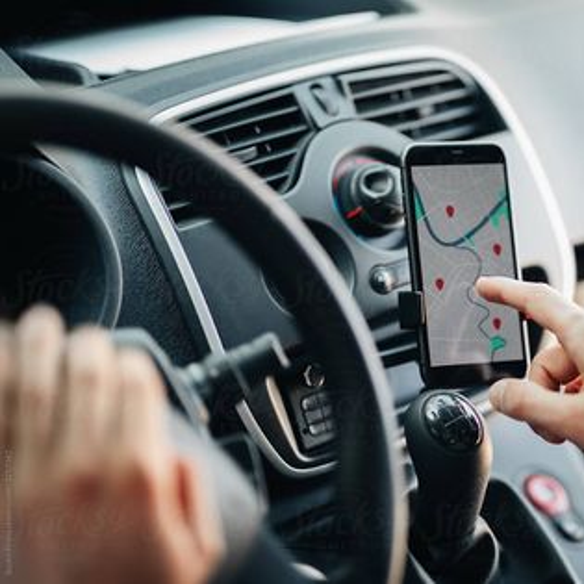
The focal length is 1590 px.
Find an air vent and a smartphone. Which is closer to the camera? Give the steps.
Air vent: pixel (421, 101), depth ~ 110.7 cm
Smartphone: pixel (458, 260), depth ~ 97.3 cm
Depths: 97.3 < 110.7
Closer: smartphone
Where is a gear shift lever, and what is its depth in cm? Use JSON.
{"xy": [447, 473], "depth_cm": 89.3}
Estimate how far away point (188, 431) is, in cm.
73.3
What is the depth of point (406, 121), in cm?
109.5
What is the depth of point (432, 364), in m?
0.960
